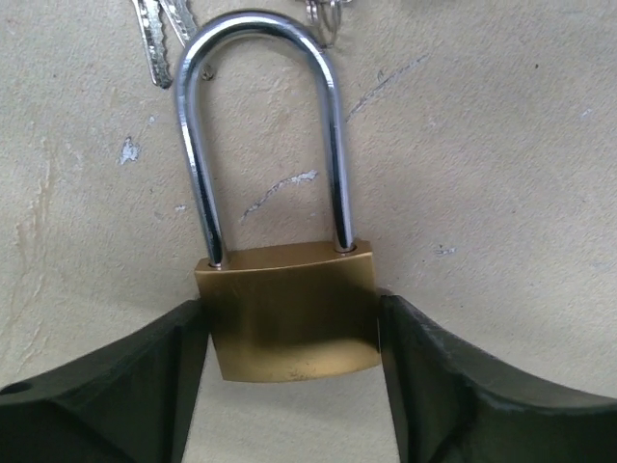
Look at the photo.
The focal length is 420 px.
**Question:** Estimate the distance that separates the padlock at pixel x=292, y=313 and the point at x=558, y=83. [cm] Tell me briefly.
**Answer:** I'd say 10.6 cm.

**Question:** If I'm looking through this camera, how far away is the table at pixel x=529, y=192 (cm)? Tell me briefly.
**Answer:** 13.2 cm or so.

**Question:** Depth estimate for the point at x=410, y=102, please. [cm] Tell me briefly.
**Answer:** That's 12.1 cm.

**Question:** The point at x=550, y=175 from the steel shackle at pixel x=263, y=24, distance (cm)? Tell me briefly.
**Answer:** 9.9 cm

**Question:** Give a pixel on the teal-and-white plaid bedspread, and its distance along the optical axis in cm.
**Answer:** This photo doesn't show any teal-and-white plaid bedspread.

